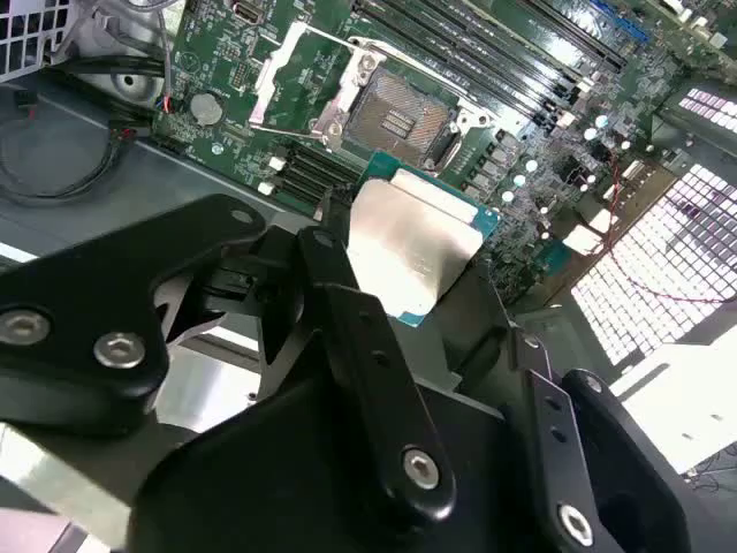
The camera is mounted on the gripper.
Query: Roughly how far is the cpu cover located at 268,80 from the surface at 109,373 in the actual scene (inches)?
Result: Somewhere around 8.2 in.
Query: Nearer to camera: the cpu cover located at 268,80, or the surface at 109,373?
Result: That would be the surface at 109,373.
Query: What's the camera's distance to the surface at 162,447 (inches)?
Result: That's 2.5 in.
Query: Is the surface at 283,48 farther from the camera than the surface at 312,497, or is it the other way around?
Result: That's the surface at 283,48.
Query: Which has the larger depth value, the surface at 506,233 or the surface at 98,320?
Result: The more distant is the surface at 506,233.
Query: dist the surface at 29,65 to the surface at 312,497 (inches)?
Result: It's about 12.1 in.
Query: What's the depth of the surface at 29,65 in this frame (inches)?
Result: I'd estimate 10.1 in.
